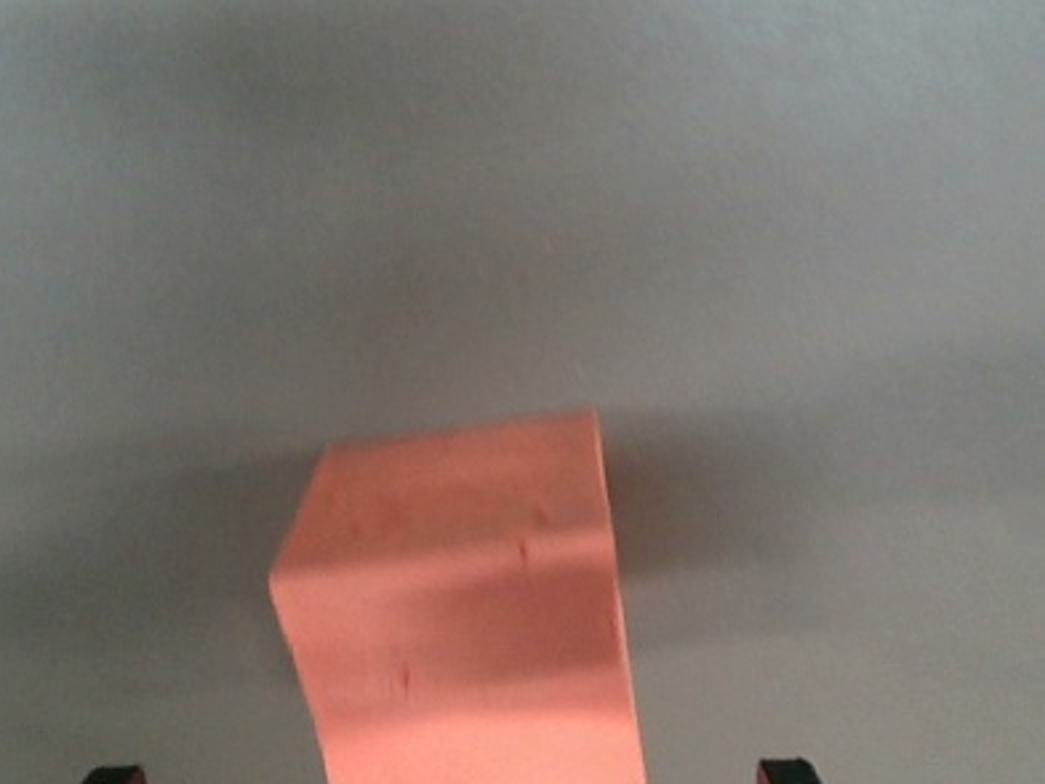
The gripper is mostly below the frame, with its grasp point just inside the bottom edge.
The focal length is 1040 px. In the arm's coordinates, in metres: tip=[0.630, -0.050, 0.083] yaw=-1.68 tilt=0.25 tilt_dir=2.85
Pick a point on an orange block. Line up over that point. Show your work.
Orange block: at (467, 628)
Going straight down, the gripper lands at: (472, 665)
Offset right in the image ≈ 0.000 m
Offset up in the image ≈ 0.008 m
Image right, in the arm's axes = (cos(yaw), sin(yaw)) = (cos(-1.68), sin(-1.68)) = (-0.109, -0.994)
Image up, in the arm's axes = (-sin(yaw), cos(yaw)) = (0.994, -0.109)
Move = offset right × image right + offset up × image up = 0.000 × (-0.109, -0.994) + 0.008 × (0.994, -0.109) = (0.008, -0.001) m
Goal = tip + move = (0.630, -0.050) + (0.008, -0.001) = (0.638, -0.051) m
Length of the move = √(0.008² + (-0.001)²) = 0.008 m
Lined up already (within 0.02 m)? 0.008 < 0.02, so yes
